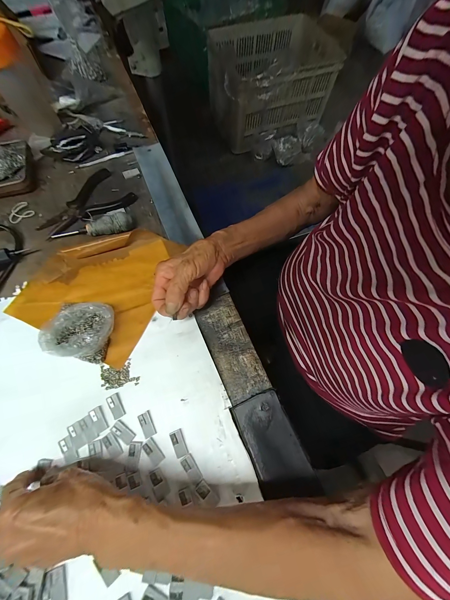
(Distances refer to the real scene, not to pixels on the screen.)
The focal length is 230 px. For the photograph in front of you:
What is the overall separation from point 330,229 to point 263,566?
30.1cm

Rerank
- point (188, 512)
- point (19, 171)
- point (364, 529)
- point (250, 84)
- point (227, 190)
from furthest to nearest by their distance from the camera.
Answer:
point (227, 190), point (250, 84), point (19, 171), point (188, 512), point (364, 529)

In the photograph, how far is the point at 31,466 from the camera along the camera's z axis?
0.853 feet

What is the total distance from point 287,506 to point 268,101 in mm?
1505

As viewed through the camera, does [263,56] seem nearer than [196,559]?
No

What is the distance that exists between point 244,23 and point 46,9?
3.511 feet

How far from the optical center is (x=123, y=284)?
345 millimetres

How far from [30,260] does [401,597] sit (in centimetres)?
53.2

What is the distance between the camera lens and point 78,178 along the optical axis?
1.437 feet

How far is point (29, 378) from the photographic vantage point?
0.975 ft

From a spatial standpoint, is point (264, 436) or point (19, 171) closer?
point (264, 436)

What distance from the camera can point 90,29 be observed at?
0.618 m

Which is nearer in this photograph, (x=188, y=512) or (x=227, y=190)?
(x=188, y=512)

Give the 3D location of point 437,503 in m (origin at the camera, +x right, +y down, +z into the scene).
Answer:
(0.133, 0.127, 0.147)

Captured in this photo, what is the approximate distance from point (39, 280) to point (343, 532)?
0.447 meters

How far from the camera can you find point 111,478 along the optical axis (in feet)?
0.839

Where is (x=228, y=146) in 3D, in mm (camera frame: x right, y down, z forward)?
(21, -895, 1370)

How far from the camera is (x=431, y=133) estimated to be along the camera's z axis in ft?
0.526

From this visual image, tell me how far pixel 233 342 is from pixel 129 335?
0.459ft

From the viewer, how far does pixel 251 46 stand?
131.9 cm

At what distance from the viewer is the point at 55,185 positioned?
1.398ft

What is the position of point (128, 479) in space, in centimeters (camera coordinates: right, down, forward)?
(-10.5, 19.5, 25.6)

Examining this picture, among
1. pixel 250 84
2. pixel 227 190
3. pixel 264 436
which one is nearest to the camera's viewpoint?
pixel 264 436
